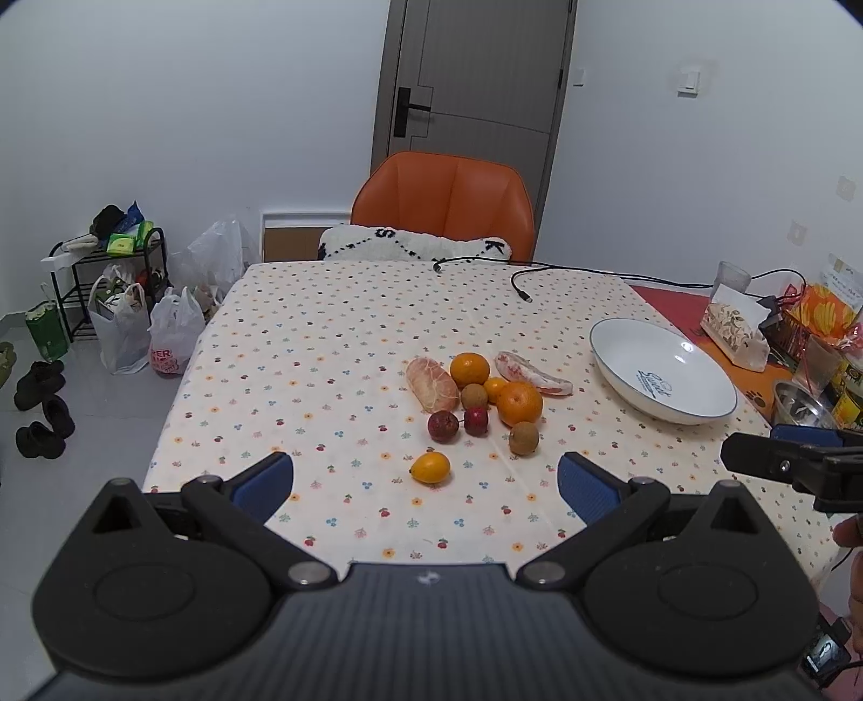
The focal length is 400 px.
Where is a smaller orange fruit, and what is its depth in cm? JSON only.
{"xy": [468, 368], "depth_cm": 37.5}
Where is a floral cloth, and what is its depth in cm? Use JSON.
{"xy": [298, 366], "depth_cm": 39.1}
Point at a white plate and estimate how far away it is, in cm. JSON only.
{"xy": [654, 368], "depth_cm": 46.4}
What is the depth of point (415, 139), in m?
1.594
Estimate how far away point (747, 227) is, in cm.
80.0
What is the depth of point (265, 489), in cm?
11.3
